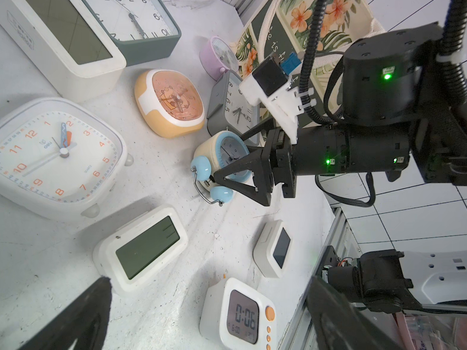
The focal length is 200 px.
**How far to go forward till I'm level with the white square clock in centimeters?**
9.6 cm

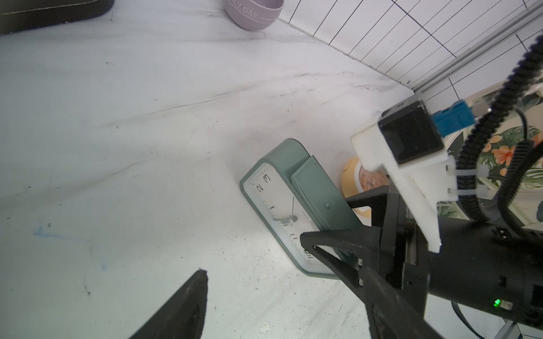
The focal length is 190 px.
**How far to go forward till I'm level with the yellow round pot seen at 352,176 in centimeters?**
22.1 cm

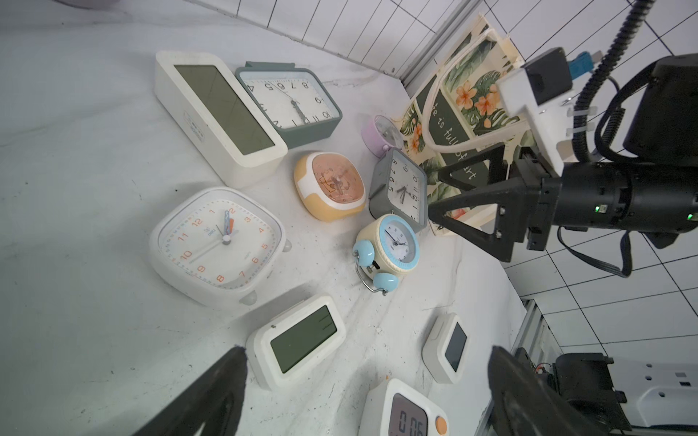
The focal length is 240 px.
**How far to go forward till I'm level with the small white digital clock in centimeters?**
8.9 cm

